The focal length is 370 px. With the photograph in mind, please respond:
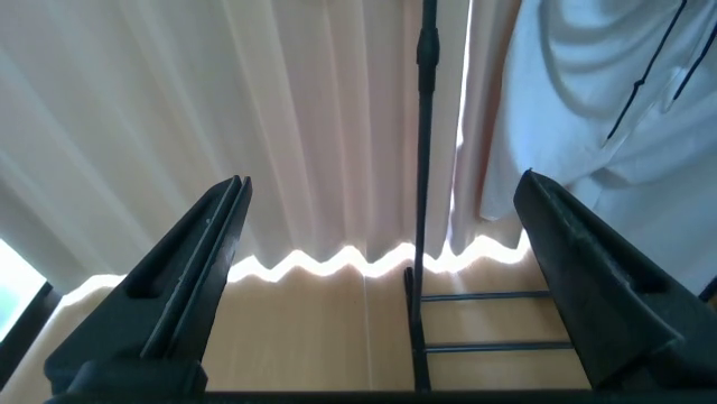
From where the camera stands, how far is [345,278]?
1.228 m

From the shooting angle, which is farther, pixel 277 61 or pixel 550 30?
pixel 277 61

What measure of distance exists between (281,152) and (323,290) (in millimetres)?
495

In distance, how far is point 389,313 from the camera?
3.684 feet

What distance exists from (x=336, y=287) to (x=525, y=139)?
2.463 ft

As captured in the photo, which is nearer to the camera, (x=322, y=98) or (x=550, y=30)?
(x=550, y=30)

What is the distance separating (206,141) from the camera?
0.896 m

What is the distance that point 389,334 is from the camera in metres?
1.076

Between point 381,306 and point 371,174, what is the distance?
0.427 m

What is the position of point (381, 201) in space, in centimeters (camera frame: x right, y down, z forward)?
(7.6, 0.0, 109.4)

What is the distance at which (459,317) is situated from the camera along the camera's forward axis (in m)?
1.095

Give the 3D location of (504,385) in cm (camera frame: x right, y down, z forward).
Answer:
(39.0, 48.3, 94.9)

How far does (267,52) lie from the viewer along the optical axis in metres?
0.764

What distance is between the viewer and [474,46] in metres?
0.768

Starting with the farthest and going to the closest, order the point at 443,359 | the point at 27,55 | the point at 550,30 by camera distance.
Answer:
the point at 443,359
the point at 27,55
the point at 550,30

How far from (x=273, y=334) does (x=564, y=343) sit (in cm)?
83.4

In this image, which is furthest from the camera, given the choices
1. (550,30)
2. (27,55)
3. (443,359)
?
(443,359)

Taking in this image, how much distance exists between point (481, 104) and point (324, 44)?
381 millimetres

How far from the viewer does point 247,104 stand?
2.864ft

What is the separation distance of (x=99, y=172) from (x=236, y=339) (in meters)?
0.615

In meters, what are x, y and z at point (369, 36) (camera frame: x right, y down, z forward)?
(0.027, -0.347, 0.766)

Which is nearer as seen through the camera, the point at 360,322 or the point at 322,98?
the point at 322,98

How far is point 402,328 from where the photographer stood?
1.086 m
